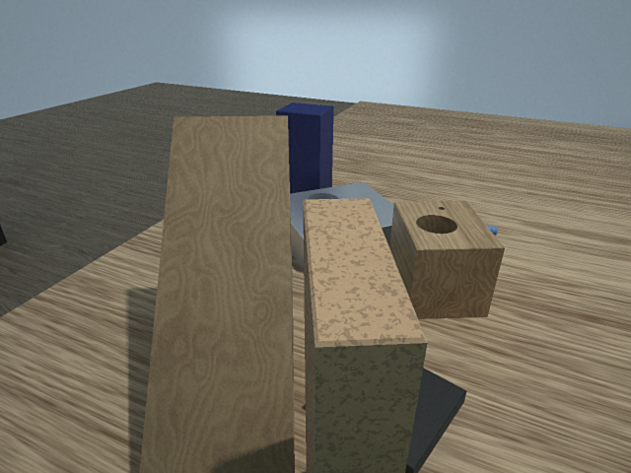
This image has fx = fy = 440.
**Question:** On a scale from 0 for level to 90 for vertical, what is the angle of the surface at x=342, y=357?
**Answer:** ~90°

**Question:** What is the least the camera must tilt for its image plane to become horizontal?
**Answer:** ~60°

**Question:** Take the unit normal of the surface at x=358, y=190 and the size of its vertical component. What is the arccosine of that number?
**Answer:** ~0°

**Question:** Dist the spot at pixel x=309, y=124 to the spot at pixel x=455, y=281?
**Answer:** ~214 millimeters

